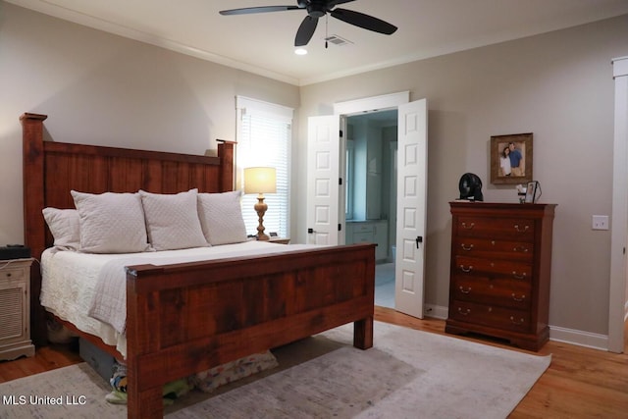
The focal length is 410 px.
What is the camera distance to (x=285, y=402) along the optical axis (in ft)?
7.89

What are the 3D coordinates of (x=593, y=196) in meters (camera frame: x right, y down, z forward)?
(2.41, -0.11, 3.53)

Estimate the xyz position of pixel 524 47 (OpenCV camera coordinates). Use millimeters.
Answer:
(1993, -1533, 3879)

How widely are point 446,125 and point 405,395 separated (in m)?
2.89

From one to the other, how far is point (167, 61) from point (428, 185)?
10.1 feet

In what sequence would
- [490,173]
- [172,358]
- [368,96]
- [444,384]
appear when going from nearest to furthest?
[172,358]
[444,384]
[490,173]
[368,96]

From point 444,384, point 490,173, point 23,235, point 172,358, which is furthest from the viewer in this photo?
point 490,173

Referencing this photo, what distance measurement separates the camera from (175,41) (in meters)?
4.28

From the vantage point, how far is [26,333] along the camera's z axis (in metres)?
3.08

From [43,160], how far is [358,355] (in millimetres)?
3023

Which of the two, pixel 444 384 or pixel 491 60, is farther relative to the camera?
pixel 491 60

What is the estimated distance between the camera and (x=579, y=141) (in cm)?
359

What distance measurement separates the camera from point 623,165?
3.37m

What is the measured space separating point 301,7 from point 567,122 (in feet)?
8.51

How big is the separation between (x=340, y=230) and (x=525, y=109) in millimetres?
2460

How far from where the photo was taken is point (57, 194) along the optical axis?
3.47 m

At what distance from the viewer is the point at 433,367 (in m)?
2.99

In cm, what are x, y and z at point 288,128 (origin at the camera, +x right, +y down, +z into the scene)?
(-34, -111, 558)

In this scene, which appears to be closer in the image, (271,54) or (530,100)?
(530,100)

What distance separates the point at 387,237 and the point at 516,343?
4801 millimetres

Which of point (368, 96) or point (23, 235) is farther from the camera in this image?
point (368, 96)

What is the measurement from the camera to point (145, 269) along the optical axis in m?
1.96

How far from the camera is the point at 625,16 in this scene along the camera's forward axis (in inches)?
133
